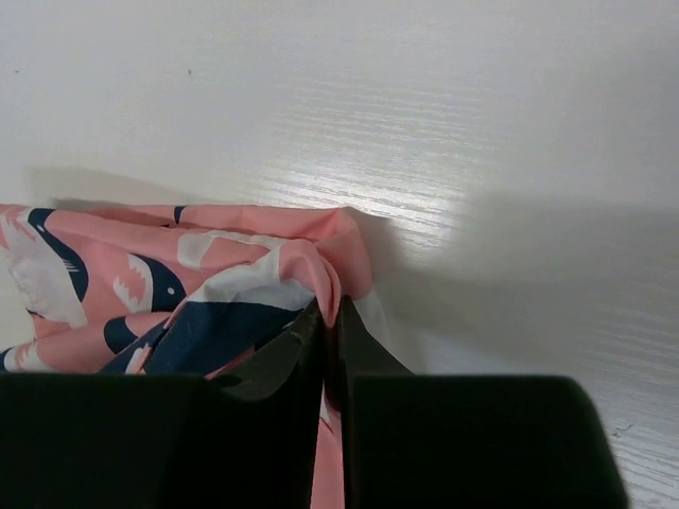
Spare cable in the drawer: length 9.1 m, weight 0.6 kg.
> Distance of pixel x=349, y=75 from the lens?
154 mm from the camera.
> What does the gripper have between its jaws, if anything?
a piece of patterned fabric
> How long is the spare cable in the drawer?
9.1 m
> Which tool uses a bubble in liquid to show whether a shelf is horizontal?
a spirit level
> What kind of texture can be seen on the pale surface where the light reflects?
fine, wood-grain-like lines
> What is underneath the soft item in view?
a pale, whitish surface
